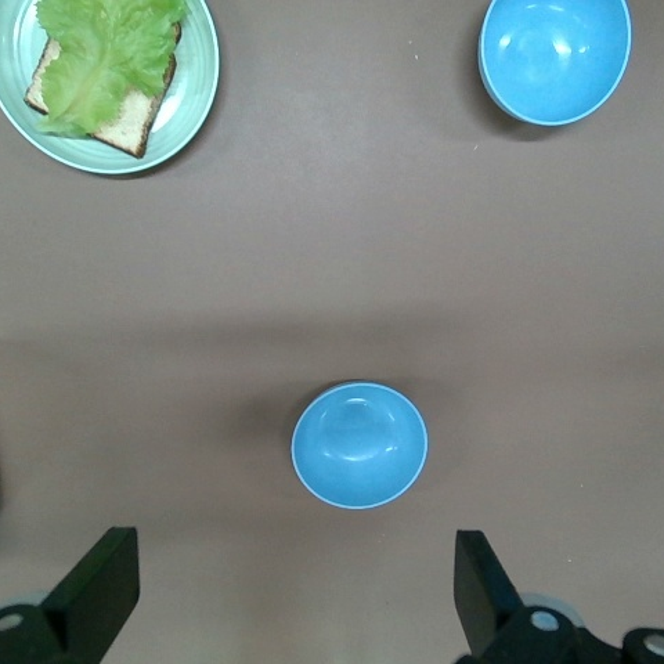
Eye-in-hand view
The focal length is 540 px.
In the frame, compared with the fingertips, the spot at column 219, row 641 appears lower.
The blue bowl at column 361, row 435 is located 41.0cm from the end effector's fingertips.
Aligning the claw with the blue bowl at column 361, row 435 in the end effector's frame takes 3.9cm to the right and 7.6cm down.
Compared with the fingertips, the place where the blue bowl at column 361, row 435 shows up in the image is higher.
